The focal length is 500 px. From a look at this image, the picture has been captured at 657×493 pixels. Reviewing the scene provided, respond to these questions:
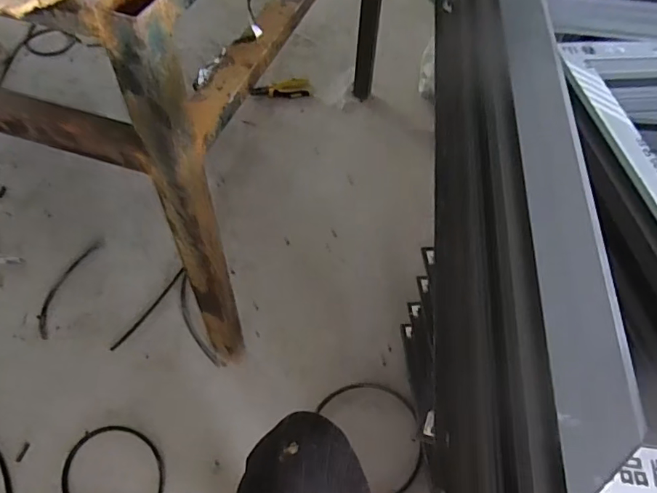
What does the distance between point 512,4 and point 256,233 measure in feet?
3.011

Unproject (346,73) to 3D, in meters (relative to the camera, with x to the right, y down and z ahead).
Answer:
(0.056, -0.542, 1.623)

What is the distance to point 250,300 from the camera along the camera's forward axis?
112.0 cm

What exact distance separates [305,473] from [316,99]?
1.275m

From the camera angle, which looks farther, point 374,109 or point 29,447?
point 374,109

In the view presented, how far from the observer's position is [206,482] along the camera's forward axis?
2.889 feet

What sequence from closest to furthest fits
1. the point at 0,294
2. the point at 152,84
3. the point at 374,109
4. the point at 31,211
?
the point at 152,84 → the point at 0,294 → the point at 31,211 → the point at 374,109

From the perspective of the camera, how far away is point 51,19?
48.0 cm

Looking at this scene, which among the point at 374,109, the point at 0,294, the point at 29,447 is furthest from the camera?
the point at 374,109

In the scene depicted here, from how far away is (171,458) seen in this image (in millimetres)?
900

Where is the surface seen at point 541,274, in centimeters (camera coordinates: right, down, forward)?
(9.8, 1.3, 22.7)

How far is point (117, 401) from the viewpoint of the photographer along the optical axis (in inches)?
37.84

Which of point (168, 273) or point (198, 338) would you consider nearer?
point (198, 338)

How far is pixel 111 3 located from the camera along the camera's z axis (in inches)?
18.90

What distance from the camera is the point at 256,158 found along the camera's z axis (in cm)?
135.7

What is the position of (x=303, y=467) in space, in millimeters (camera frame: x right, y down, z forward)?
(-24, 213, 460)

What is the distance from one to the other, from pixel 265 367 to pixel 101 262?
49.8 cm

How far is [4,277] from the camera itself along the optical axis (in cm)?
112.0

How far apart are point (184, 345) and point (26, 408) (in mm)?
314

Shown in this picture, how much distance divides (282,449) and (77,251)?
906 mm

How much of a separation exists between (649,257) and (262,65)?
1.813 ft

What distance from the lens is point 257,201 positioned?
1.273 meters

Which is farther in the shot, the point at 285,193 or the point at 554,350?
the point at 285,193
